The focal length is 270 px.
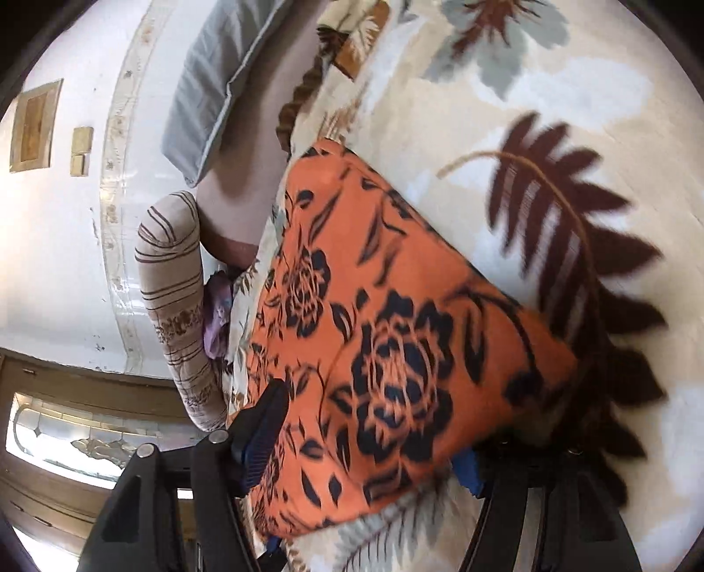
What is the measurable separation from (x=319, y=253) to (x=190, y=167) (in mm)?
370

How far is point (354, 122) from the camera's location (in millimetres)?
212

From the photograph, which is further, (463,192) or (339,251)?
(339,251)

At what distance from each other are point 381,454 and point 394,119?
0.690 ft

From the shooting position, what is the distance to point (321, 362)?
0.527 ft

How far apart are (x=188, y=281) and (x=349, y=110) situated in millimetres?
452

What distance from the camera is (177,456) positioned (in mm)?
67

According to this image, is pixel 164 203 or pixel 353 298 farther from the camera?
pixel 164 203

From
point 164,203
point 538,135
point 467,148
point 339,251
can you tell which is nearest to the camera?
point 538,135

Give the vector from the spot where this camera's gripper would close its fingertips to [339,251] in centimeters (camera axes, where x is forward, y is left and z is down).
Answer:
(3.3, 1.2, -7.2)

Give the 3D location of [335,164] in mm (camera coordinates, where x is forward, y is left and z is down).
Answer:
(185, 16, -111)

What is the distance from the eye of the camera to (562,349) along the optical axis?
63 millimetres

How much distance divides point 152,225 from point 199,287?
18.1cm

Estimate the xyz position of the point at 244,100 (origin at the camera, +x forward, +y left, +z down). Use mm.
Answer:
(330, 194, -362)

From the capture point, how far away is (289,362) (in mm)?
199

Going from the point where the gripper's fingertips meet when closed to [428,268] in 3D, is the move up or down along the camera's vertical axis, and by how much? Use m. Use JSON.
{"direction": "up", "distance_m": 0.054}

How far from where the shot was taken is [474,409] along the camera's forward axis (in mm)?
79

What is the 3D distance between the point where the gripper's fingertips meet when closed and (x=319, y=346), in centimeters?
4.7

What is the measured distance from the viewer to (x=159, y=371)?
1066 millimetres

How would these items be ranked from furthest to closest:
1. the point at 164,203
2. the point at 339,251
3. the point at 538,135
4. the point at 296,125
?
the point at 164,203 > the point at 296,125 > the point at 339,251 > the point at 538,135

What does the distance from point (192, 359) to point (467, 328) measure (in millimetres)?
676

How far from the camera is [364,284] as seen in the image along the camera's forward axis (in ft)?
0.453

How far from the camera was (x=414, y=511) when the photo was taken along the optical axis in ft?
0.354

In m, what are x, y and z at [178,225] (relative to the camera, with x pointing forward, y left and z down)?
(0.412, 0.336, -0.160)

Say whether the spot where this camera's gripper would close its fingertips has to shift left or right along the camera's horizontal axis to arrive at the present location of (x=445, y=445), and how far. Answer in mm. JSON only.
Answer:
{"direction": "right", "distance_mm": 30}

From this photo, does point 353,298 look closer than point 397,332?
No

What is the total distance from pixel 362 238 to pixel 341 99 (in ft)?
0.843
